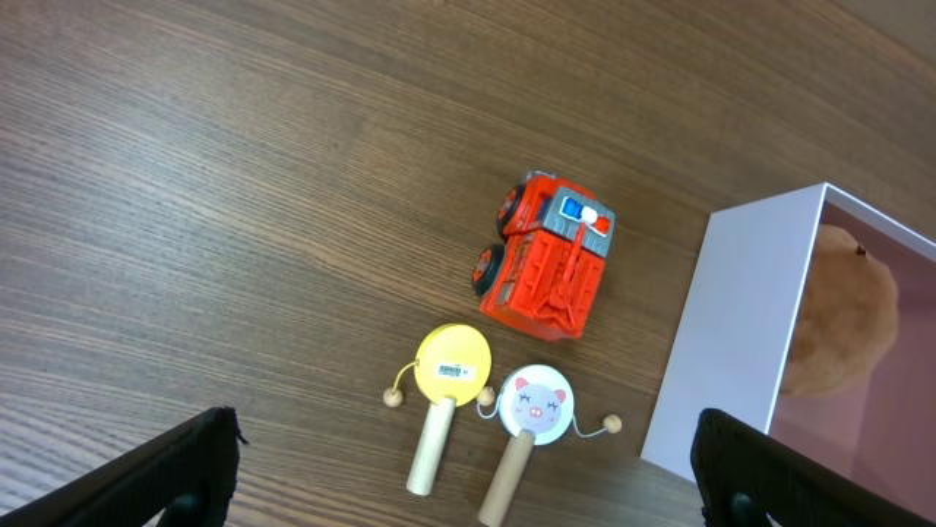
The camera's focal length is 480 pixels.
Prompt: Starting at the brown plush toy and applying the offset to the red-orange toy fire truck twice, on which side of the red-orange toy fire truck do you land, left or right?
Response: Left.

Prompt: Which side of centre, left or right, is the only one the brown plush toy is absent from?
Response: Left.

